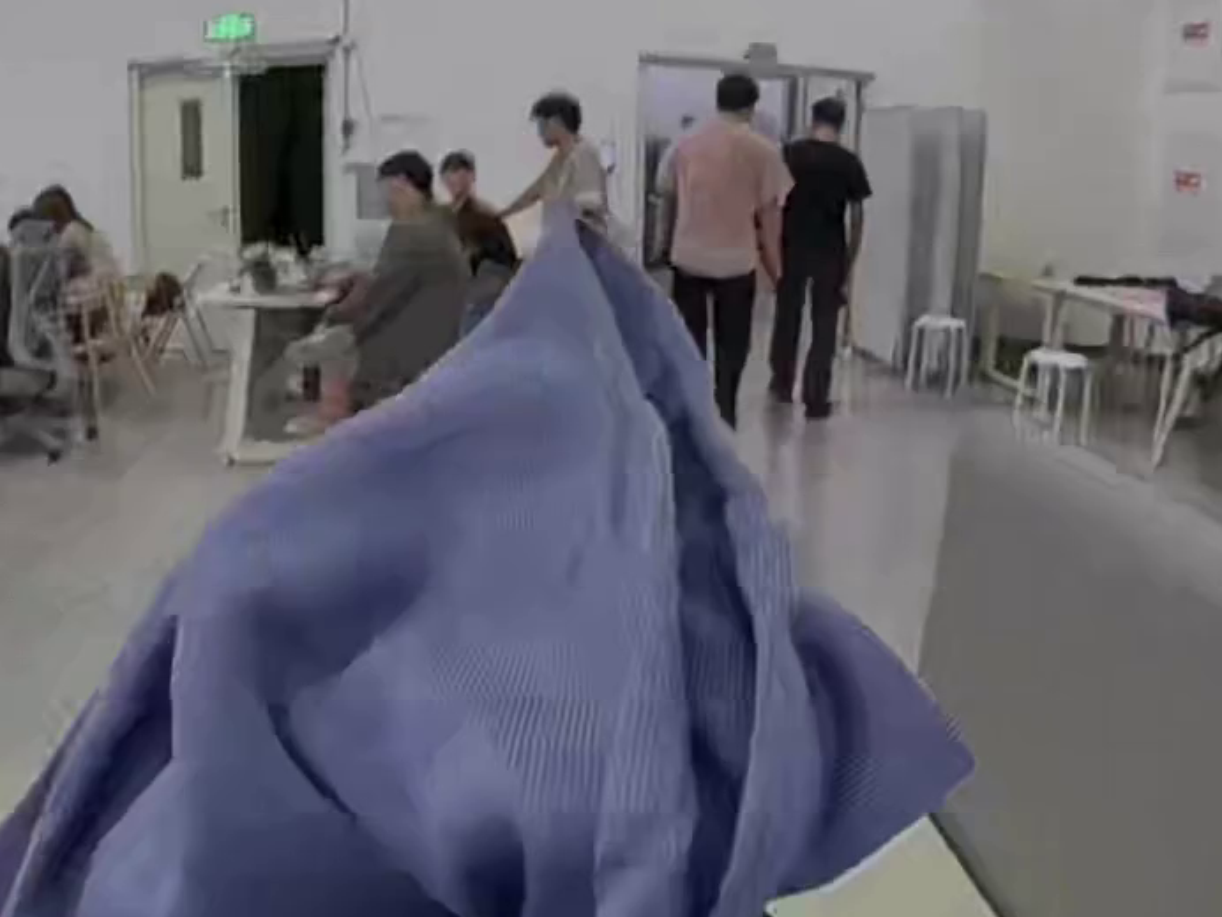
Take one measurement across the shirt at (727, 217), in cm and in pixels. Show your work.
Actual span ≈ 77.3 cm
Edge pixels: (727, 119), (727, 276)
Span in pixels = 276 - 119 = 157 px
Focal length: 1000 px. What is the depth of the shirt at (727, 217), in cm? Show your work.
Depth = focal length · actual span / span in pixels = 1000 · 77.3 / 157 = 492.4 cm
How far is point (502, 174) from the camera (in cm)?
669.1
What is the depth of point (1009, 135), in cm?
707.7
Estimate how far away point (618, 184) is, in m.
6.838
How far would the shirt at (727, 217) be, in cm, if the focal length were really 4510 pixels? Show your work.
Depth = focal length · actual span / span in pixels = 4510 · 77.3 / 157 = 2220.5 cm
